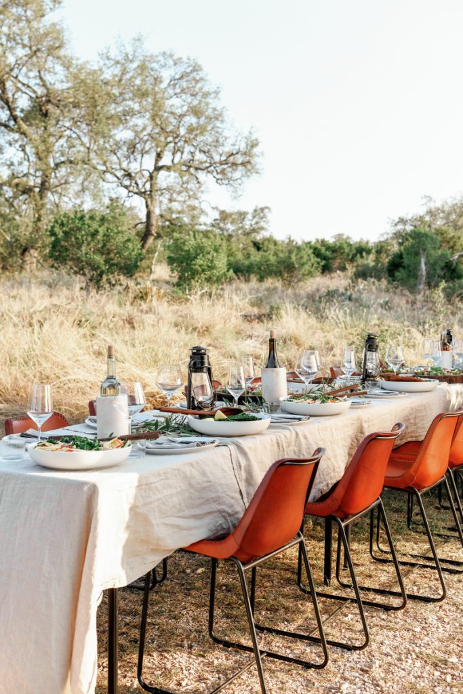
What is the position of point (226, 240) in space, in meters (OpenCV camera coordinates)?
(-0.20, -3.91, 24.58)

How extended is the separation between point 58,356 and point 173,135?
604 inches

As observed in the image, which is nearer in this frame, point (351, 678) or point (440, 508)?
point (351, 678)

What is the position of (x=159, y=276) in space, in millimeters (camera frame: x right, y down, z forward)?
(-2007, -1959, 18750)

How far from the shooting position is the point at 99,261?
562 inches

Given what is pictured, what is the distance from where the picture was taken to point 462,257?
55.5 feet

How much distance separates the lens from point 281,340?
32.4 feet

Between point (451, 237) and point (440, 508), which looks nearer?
point (440, 508)

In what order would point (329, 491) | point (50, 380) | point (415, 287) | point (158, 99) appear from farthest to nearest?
point (158, 99) > point (415, 287) > point (50, 380) > point (329, 491)

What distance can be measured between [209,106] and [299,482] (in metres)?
20.7

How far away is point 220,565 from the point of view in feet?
12.3

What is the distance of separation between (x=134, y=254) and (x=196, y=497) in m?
12.8

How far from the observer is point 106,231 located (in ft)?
47.2

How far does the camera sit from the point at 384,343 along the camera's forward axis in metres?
8.86

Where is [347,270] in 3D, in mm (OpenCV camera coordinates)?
(3537, -2327, 20484)

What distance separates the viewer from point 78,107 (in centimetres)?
1880

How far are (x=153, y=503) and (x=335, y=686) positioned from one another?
3.54 feet

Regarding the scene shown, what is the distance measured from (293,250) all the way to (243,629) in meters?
15.6

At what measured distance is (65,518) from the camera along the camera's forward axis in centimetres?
193

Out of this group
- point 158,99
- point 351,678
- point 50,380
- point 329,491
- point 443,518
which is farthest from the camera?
point 158,99

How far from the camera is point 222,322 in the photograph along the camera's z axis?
10.3 meters

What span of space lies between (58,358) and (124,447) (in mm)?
5541
